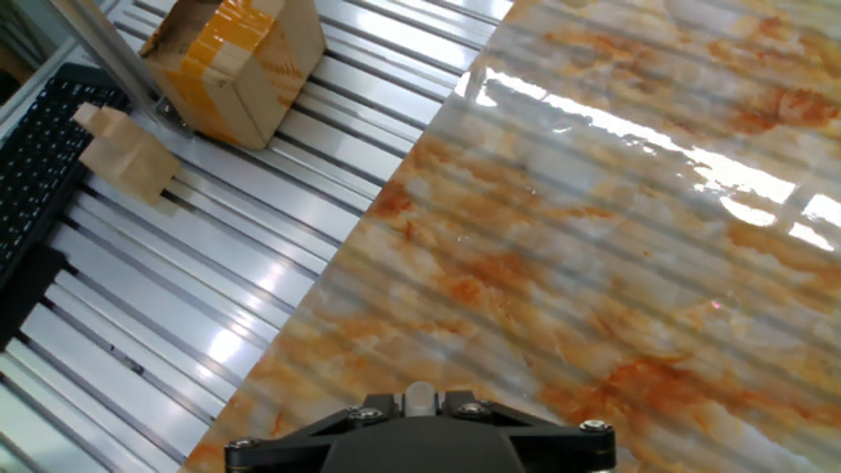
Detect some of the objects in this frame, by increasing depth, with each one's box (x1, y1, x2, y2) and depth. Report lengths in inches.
- cardboard box: [141, 0, 325, 148], 22.0 in
- wooden block: [74, 104, 180, 205], 23.8 in
- black keyboard: [0, 64, 129, 293], 26.6 in

